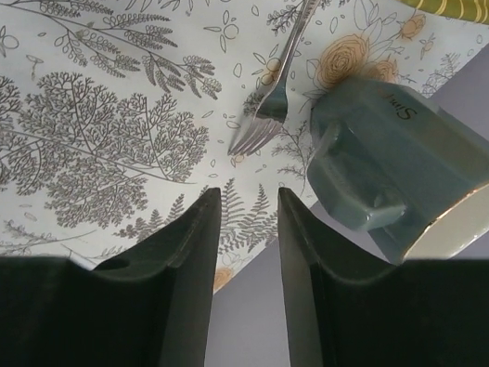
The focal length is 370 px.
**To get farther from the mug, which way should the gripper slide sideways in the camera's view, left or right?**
Left

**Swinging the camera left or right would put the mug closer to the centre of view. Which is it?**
Right

